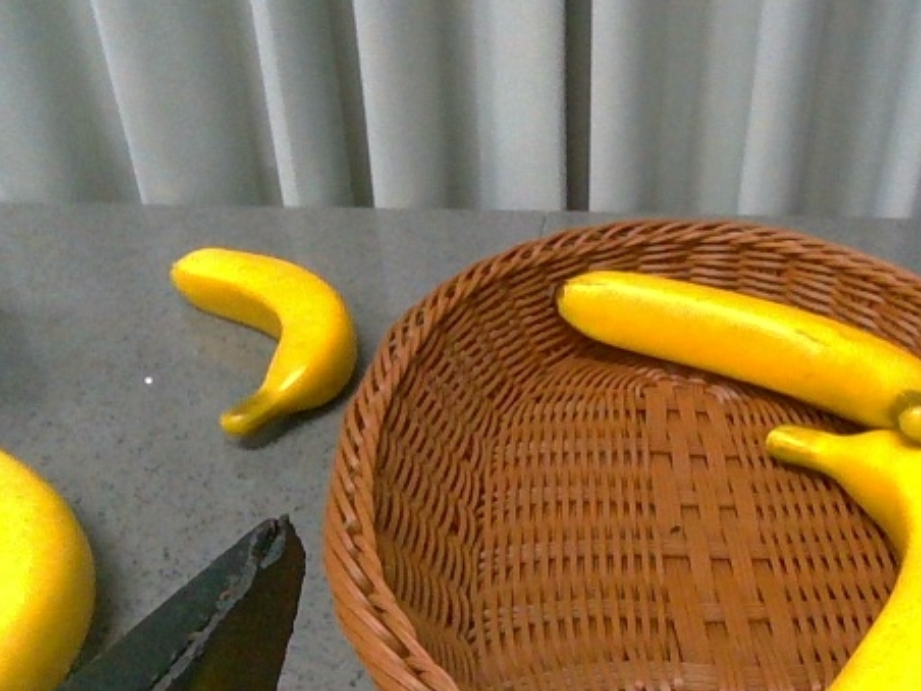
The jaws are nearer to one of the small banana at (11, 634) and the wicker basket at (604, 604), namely the wicker basket.
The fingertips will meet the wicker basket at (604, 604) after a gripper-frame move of 1 cm to the right, 15 cm down and 12 cm forward.
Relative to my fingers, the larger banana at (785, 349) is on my right.
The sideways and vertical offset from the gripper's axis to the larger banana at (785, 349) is 10 cm to the right and 11 cm down.
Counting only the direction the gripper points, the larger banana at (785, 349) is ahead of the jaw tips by 24 cm.
